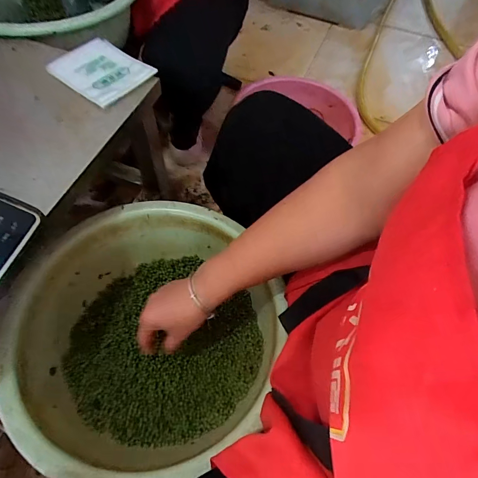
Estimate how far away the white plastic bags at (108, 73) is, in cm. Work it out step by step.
Endpoints: (46, 67), (156, 72)
Real size ≈ 17.1 cm
Size in the image = √((156 - 46)² + (72 - 67)²) = 110 px
Focal length ≈ 350 px
Distance from the camera = focal length · real size / size in the image = 350 · 17.1 / 110 = 54.4 cm
